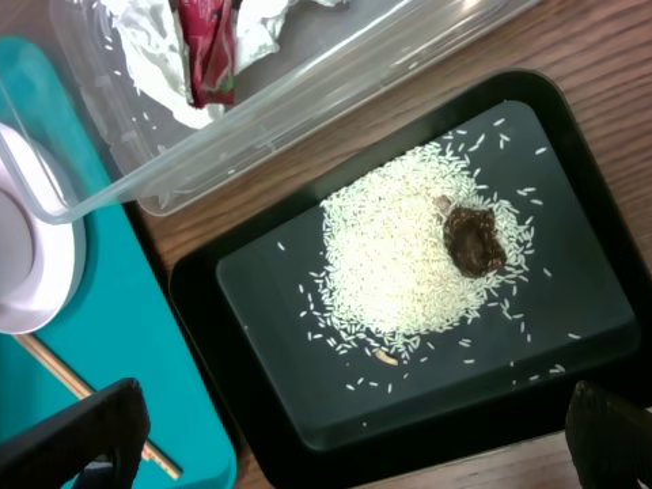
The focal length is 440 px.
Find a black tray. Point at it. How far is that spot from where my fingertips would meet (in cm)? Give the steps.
Where the fingertips would meet: pixel (353, 405), depth ~ 9.5 cm
Black tray: pixel (336, 436), depth ~ 33.1 cm
Forward = object depth - fingertip depth = 33.1 - 9.5 = 23.6 cm
Right of the fingertips ~ -1.4 cm
Down from the fingertips ~ 11.1 cm
Distance = sqrt(forward**2 + right**2 + down**2) = sqrt(23.6**2 + (-1.4)**2 + 11.1**2) = 26.1 cm
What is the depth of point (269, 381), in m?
0.337
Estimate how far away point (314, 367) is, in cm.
32.4
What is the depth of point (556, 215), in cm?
25.5
